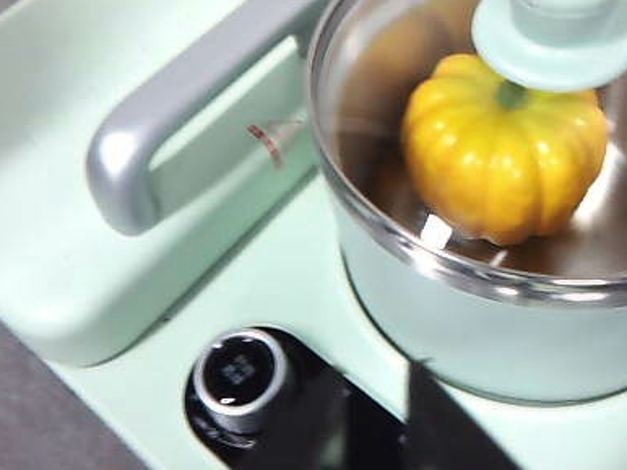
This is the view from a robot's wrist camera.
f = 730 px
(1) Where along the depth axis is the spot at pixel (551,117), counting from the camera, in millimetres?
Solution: 264 mm.
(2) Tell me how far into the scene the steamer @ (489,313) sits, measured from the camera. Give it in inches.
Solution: 8.1 in.
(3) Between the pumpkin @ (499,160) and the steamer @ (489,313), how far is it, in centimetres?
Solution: 7.4 cm.
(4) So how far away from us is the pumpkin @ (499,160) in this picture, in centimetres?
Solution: 25.9 cm.
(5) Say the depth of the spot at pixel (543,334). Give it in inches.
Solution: 8.2 in.
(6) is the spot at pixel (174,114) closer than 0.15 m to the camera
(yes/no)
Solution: No.
